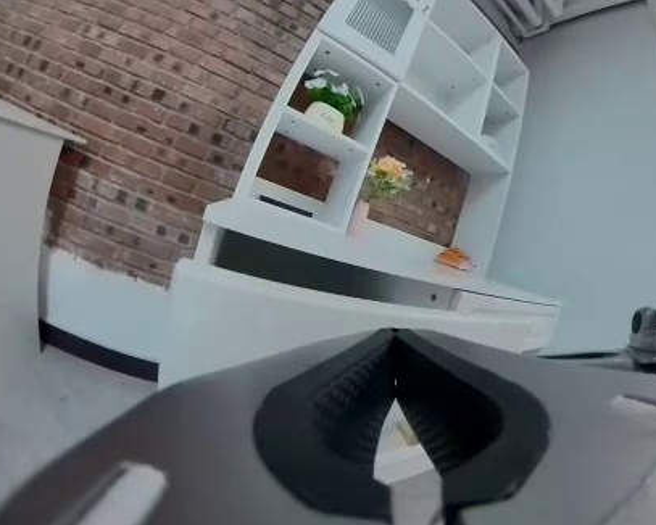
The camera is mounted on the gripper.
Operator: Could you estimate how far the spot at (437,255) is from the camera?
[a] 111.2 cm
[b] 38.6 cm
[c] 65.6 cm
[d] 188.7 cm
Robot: [a] 111.2 cm
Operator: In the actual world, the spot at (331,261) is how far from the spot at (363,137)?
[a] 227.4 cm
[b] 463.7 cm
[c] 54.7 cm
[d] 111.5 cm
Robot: [c] 54.7 cm
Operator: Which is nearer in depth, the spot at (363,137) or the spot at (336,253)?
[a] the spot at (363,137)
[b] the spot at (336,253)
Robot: [b] the spot at (336,253)
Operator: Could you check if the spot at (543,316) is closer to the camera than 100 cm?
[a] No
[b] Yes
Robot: [b] Yes
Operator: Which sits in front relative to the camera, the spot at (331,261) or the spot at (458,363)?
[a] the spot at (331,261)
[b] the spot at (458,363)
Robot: [b] the spot at (458,363)
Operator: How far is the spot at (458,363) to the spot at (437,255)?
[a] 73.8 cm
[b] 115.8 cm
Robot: [b] 115.8 cm
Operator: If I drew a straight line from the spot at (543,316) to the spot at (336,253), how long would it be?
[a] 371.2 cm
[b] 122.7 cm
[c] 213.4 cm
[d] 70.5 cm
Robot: [d] 70.5 cm
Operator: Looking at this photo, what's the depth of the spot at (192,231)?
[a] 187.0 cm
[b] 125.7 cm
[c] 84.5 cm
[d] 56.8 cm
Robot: [c] 84.5 cm
